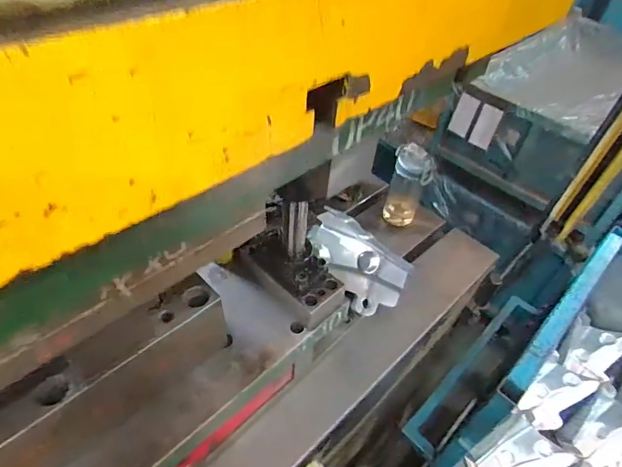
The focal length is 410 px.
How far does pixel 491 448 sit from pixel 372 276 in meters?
0.587

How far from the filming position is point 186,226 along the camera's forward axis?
11.23 inches

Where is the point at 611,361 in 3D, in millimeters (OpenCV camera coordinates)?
(811, 346, 1111)

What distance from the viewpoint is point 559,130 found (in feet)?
4.524

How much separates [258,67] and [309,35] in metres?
0.038

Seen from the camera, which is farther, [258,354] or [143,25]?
[258,354]

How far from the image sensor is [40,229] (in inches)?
7.34

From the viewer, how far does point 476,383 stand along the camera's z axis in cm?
166.8

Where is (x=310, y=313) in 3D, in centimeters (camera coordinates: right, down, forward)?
(-0.1, 10.6, 54.3)

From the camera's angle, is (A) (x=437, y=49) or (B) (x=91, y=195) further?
(A) (x=437, y=49)

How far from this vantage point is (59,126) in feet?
0.546

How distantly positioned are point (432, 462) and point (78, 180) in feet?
3.524

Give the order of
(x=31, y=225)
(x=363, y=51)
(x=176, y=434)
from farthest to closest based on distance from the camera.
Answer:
(x=176, y=434)
(x=363, y=51)
(x=31, y=225)

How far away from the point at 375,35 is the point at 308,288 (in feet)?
1.135

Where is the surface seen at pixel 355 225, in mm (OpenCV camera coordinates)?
(81, -14, 746)

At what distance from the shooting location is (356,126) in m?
0.351

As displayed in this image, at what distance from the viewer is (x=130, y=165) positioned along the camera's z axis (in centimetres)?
20.1

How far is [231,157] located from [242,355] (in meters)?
0.360

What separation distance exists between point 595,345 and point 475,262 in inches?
22.00

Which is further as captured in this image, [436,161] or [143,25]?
[436,161]

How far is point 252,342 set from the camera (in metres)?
0.550

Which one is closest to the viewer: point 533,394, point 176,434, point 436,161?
point 176,434

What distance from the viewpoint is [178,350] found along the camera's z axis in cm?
50.9
